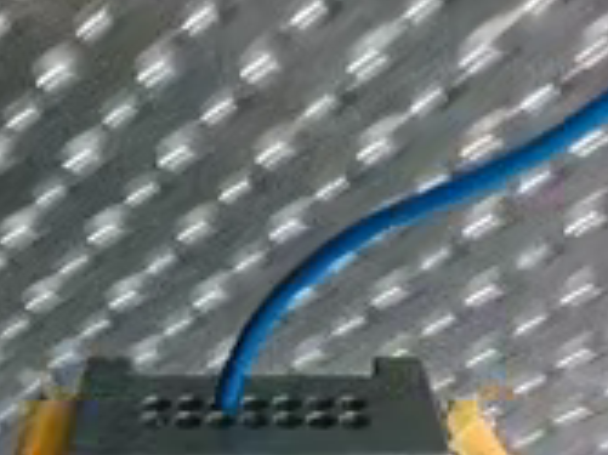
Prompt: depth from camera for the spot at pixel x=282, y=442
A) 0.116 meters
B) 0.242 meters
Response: A

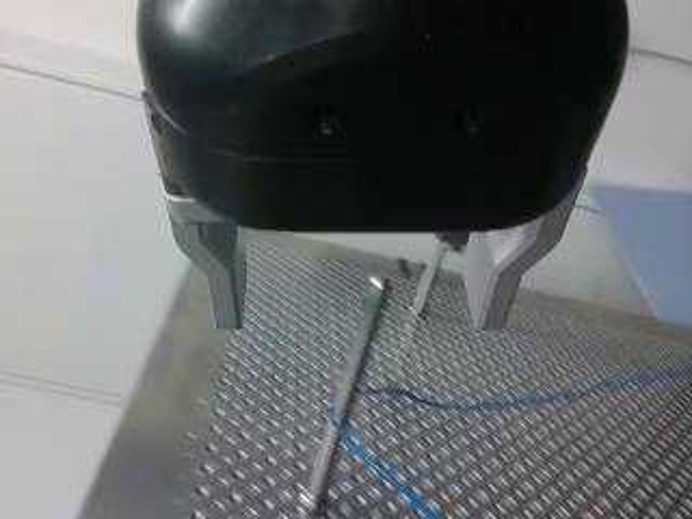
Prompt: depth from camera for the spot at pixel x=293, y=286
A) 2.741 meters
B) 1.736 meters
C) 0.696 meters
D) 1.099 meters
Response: C

